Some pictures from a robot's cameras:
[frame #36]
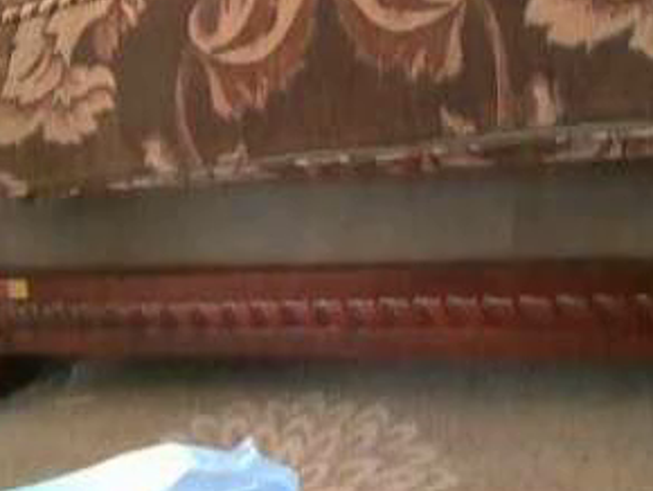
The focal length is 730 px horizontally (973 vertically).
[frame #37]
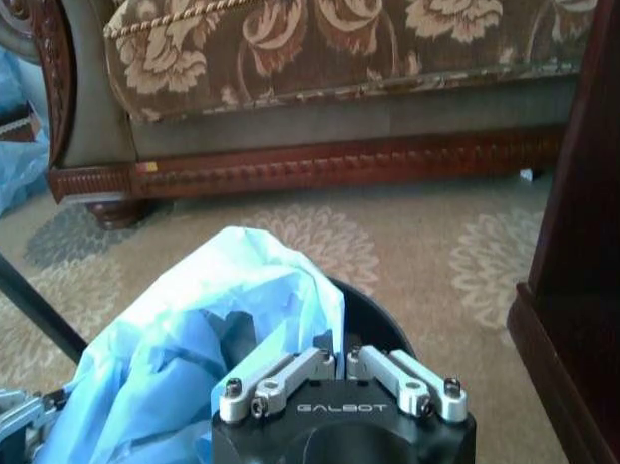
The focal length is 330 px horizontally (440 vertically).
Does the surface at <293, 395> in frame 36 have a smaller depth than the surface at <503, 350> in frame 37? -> no
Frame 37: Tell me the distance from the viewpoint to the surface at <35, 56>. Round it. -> 77 cm
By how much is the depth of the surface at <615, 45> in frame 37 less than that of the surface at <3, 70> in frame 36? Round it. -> 42 cm
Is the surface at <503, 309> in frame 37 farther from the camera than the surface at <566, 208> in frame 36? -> no
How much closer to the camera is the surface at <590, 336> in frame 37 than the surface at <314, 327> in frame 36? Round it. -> 41 cm
